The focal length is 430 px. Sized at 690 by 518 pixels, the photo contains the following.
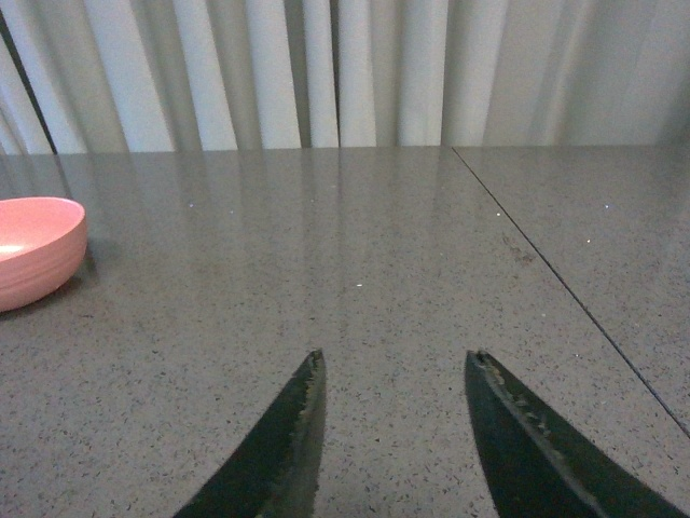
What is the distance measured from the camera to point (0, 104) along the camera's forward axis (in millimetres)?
702

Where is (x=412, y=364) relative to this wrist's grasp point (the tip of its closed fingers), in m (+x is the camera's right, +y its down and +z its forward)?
(0.036, 0.043, 0.180)

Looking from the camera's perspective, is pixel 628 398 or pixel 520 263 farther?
pixel 520 263

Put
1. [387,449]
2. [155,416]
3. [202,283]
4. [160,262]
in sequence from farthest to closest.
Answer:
[160,262]
[202,283]
[155,416]
[387,449]

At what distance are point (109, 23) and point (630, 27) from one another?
79.6cm

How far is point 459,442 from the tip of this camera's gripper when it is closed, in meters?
0.156

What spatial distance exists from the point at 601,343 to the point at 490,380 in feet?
0.854

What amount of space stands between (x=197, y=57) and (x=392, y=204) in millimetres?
404

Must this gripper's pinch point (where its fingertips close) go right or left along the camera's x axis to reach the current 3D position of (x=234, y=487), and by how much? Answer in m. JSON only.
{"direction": "left", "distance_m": 0.023}

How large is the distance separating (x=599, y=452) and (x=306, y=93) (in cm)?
71.9

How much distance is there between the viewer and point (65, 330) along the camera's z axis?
1.044 feet

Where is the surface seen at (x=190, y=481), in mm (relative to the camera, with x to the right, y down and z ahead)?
(-77, 108, 212)

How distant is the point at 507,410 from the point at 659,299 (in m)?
0.343

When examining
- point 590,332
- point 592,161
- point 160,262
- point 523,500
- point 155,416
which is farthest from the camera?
point 592,161

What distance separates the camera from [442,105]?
2.435ft

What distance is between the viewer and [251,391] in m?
0.263

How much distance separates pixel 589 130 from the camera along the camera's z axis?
0.745 m

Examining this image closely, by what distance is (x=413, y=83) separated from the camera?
69.4cm

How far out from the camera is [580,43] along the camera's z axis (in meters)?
0.683

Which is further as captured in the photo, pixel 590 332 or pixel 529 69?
pixel 529 69

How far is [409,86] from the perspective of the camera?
699 mm

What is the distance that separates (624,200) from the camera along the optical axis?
0.514 m

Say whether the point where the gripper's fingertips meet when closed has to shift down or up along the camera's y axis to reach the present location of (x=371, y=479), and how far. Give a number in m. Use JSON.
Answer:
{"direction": "down", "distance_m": 0.084}

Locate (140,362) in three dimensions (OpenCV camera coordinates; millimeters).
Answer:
(-138, 66, 287)

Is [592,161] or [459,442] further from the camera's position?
[592,161]

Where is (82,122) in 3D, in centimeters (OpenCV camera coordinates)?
(-45.2, -24.3, 73.0)

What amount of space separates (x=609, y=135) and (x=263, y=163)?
60.1 cm
